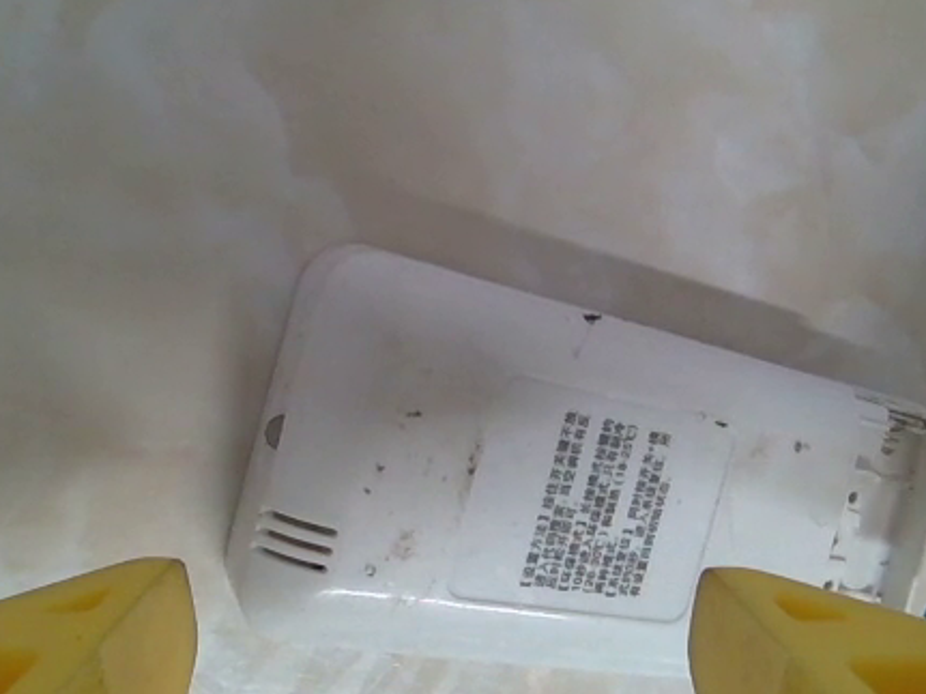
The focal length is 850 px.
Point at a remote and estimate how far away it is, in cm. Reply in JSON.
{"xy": [387, 441], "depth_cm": 10.9}
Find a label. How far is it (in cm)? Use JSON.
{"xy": [596, 512], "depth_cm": 12.0}
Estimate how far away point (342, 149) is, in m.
0.119
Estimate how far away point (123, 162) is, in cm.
10.8
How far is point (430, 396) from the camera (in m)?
0.110
